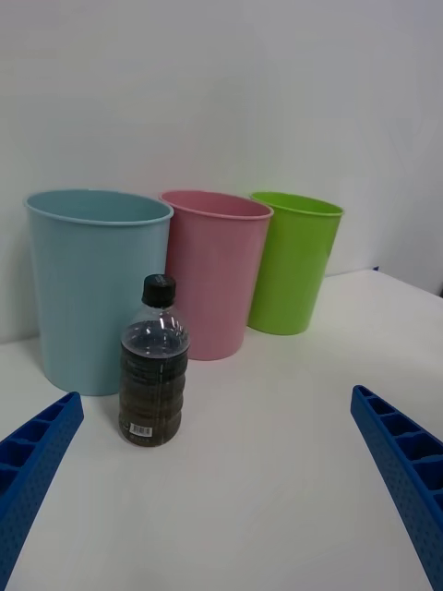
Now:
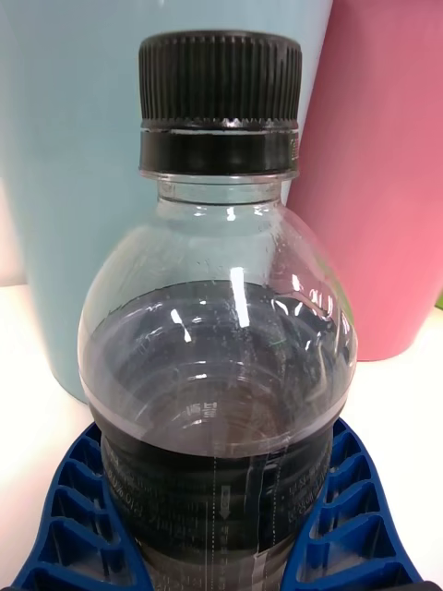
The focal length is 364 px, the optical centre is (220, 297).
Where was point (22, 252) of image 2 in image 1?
[47, 321]
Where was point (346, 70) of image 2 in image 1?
[181, 236]
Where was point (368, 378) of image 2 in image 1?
[215, 366]
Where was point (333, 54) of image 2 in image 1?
[175, 230]
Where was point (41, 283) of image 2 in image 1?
[58, 333]
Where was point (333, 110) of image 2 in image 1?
[178, 249]
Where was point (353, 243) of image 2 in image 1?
[195, 302]
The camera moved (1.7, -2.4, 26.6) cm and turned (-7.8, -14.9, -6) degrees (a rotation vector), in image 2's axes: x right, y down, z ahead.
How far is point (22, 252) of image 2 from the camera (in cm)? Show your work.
In image 1: (47, 321)
Lens distortion: small
With the camera's turn undone = (47, 321) rotated by (7.8, 14.9, 6) degrees = (153, 259)
Shift in x = 153 - 22 = 131 px
Pixels from centre = 153 - 220 = -67 px
Depth = (focal length * move right - pixels from centre * move ahead) / shift = (364 * 1.7 - (-67) * 26.6) / 131 = (618.8 - (-1782.2)) / 131 = 2401 / 131 = 18.3 cm
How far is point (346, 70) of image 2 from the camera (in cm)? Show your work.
In image 1: (181, 236)
Lens distortion: small
With the camera's turn undone = (181, 236) rotated by (7.8, 14.9, 6) degrees = (286, 184)
Shift in y = 184 - 70 = 114 px
Pixels from centre = 184 - 297 = -113 px
Depth = (focal length * move down - pixels from centre * move ahead) / shift = (364 * (-2.4) - (-113) * 26.6) / 114 = (-873.6 - (-3005.8)) / 114 = 2132.2 / 114 = 18.7 cm
